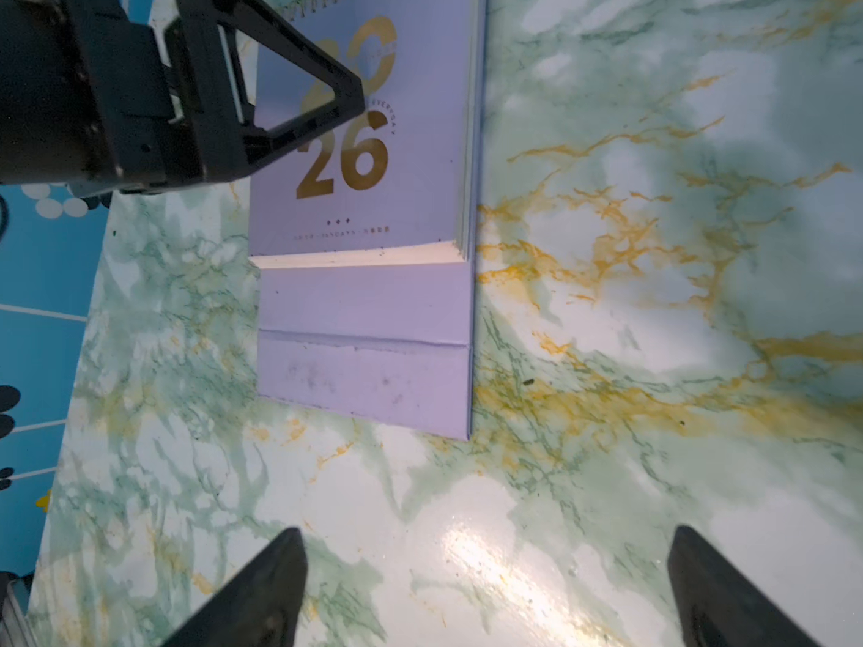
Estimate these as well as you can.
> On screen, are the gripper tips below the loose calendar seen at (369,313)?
yes
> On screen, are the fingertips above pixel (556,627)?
yes
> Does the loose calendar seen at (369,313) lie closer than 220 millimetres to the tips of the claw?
yes
